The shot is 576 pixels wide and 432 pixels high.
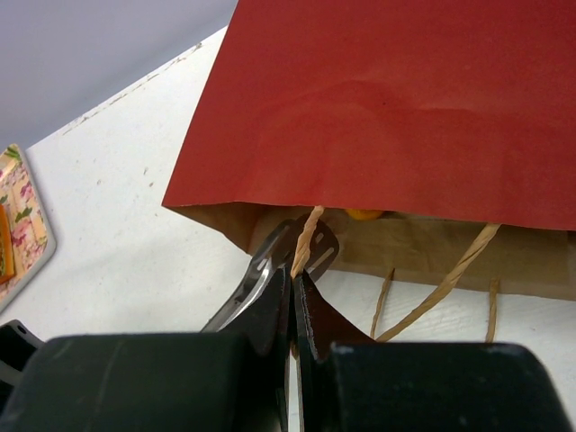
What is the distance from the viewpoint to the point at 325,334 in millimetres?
83

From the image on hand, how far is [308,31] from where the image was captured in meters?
0.235

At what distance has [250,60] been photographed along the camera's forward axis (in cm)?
24.5

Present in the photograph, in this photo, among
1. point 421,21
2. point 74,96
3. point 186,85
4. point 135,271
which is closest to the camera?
point 421,21

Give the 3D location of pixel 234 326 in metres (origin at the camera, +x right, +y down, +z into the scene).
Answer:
(-0.015, 0.026, 0.087)

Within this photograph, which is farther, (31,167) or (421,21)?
(31,167)

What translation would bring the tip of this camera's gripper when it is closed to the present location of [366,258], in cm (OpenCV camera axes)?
(6.0, 1.2, 14.1)

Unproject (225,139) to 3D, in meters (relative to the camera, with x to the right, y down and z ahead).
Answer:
(-0.043, -0.051, 0.219)

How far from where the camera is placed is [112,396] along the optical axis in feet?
0.100

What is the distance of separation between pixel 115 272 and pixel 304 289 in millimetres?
369

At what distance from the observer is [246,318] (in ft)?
0.306

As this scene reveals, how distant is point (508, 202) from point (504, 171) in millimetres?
15

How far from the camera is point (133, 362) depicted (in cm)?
3.3

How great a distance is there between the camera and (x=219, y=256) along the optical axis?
0.359m

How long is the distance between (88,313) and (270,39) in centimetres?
36.5

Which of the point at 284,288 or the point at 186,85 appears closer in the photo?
the point at 284,288

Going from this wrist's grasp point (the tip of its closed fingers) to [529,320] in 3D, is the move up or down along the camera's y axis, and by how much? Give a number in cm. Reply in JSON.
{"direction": "down", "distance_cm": 4.8}

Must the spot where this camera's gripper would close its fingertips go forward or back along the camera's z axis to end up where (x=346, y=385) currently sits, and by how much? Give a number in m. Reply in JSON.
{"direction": "back", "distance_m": 0.117}

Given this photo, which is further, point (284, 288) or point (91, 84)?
point (91, 84)

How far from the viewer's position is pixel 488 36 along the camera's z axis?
0.180 m

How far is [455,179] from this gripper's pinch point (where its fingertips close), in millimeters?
79

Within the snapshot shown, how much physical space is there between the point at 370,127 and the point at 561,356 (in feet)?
0.622

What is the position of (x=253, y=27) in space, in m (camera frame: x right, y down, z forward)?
(-0.031, -0.144, 0.260)

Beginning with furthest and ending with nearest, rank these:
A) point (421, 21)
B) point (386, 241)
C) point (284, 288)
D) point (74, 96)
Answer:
point (74, 96) → point (386, 241) → point (421, 21) → point (284, 288)

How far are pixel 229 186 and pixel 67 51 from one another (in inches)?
18.97

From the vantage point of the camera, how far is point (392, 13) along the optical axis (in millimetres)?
211

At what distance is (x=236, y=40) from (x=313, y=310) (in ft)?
0.760
